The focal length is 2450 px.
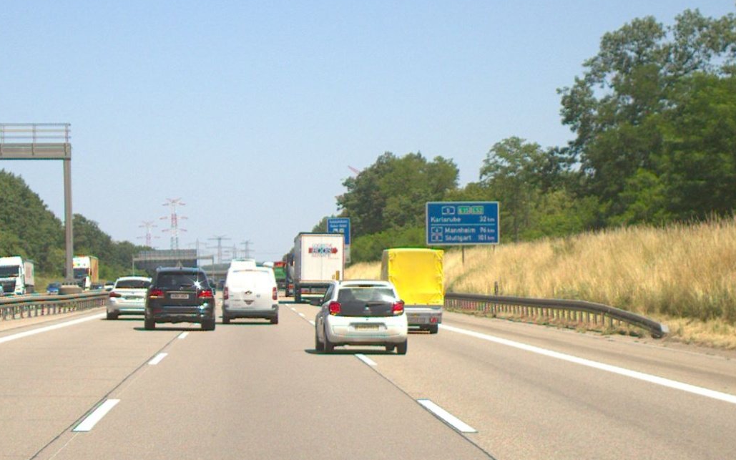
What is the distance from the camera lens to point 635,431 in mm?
23572

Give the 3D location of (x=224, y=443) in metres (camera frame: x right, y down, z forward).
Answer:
(-1.24, 1.84, 21.16)

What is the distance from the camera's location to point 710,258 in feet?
224

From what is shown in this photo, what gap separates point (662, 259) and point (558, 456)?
2360 inches

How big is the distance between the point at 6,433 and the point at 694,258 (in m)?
48.6

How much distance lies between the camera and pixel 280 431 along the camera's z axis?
75.3ft

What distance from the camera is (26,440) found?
69.8 feet

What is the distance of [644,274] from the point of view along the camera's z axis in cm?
7941

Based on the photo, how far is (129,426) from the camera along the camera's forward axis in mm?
23559

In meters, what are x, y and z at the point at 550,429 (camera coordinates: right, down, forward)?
(1.74, 1.90, 23.47)

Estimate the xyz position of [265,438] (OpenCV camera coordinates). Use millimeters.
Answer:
(-910, 1847, 21741)

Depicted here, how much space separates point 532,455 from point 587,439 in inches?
78.1

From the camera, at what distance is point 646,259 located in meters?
79.6

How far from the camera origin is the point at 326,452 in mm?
20402

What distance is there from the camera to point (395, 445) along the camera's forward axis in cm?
2125
